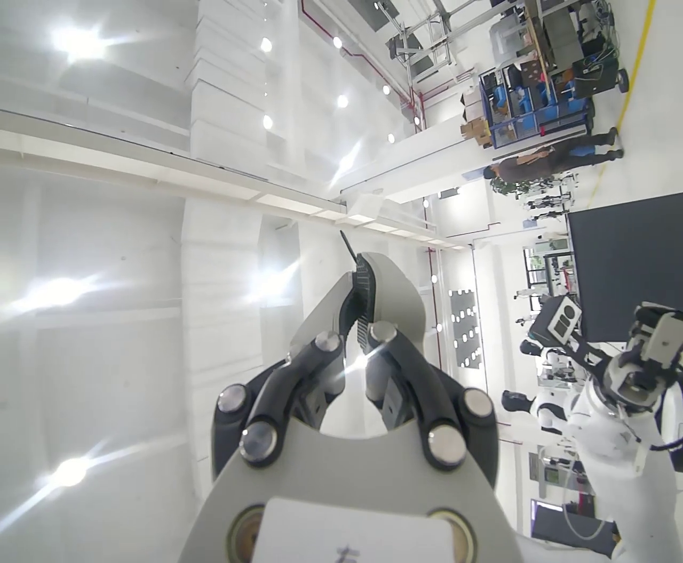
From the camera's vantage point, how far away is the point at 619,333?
1223 millimetres

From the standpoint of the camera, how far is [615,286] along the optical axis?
4.067ft

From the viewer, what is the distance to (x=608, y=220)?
1.261 meters

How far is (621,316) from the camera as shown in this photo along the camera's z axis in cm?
121.8

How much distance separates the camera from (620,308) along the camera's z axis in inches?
48.15

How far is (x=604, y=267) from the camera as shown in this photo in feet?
4.184
